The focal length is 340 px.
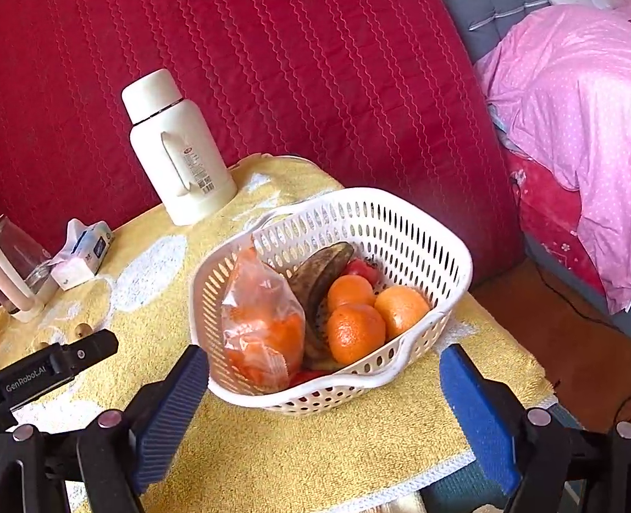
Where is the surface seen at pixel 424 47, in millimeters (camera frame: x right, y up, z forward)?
(333, 650, 863)

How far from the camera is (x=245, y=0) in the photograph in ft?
2.483

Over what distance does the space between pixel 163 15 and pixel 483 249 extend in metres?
1.277

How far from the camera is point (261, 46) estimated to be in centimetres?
80.9

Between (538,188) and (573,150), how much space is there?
225 millimetres

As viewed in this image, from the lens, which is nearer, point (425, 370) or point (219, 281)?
point (425, 370)

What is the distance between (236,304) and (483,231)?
3.500 ft

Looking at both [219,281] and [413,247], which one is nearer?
[413,247]

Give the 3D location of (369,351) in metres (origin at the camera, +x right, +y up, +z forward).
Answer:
(0.031, -0.055, 0.191)

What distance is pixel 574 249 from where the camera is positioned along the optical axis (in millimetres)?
804

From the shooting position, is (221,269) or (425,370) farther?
(221,269)

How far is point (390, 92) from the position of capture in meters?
0.888

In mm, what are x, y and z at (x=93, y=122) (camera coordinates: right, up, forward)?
(-644, 390, 770)

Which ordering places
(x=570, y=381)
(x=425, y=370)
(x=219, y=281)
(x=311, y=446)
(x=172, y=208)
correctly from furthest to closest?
(x=570, y=381) → (x=172, y=208) → (x=219, y=281) → (x=425, y=370) → (x=311, y=446)

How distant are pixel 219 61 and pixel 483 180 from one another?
0.895 meters

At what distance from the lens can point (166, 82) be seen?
16.53 inches

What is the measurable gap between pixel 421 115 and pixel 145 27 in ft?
2.856

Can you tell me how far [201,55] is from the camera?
0.788 meters

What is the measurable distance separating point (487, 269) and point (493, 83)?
27.78 inches

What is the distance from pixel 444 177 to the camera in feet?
3.205

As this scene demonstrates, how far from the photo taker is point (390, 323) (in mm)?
205

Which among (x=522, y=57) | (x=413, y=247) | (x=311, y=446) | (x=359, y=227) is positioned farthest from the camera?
(x=522, y=57)

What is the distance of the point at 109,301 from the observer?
399mm
